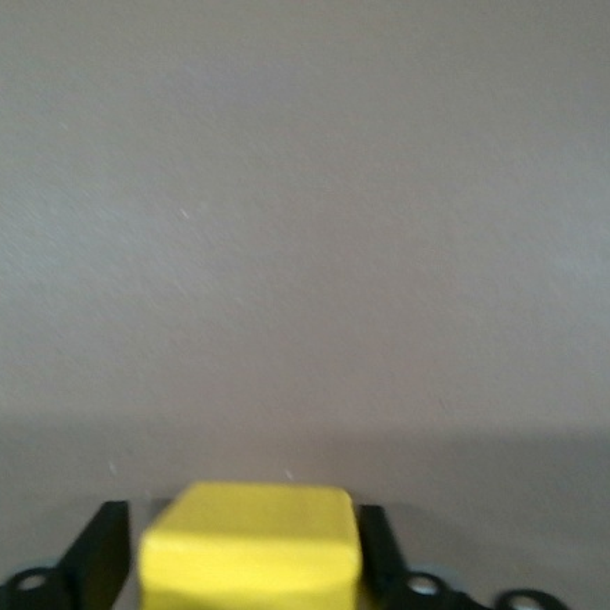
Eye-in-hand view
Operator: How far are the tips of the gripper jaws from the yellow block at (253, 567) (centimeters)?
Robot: The gap is 5 centimetres.
